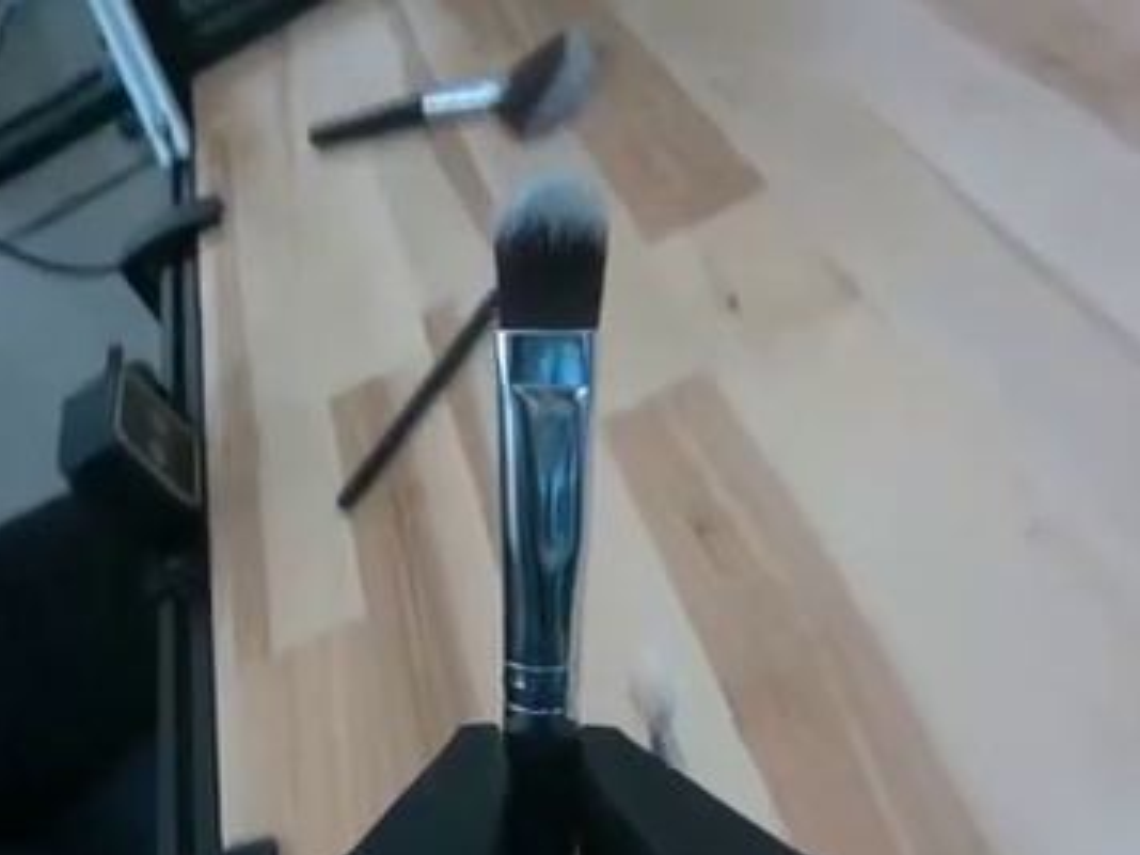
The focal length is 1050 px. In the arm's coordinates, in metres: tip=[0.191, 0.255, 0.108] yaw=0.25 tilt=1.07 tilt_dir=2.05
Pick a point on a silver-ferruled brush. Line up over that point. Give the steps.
Silver-ferruled brush: at (545, 417)
Where the gripper would land: (540, 761)
Error right in the image ≈ 0.011 m
Error up in the image ≈ 0.019 m
Image right, in the arm's axes = (cos(yaw), sin(yaw)) = (cos(0.25), sin(0.25)) = (0.969, 0.247)
Image up, in the arm's axes = (-sin(yaw), cos(yaw)) = (-0.247, 0.969)
Move = error right × image right + error up × image up = 0.011 × (0.969, 0.247) + 0.019 × (-0.247, 0.969) = (0.006, 0.021) m
New position = tip + move = (0.191, 0.255) + (0.006, 0.021) = (0.197, 0.276) m
Distance to move = √(0.006² + 0.021²) = 0.022 m
Lined up to begin with (within 0.02 m)? 0.022 ≥ 0.02, so no
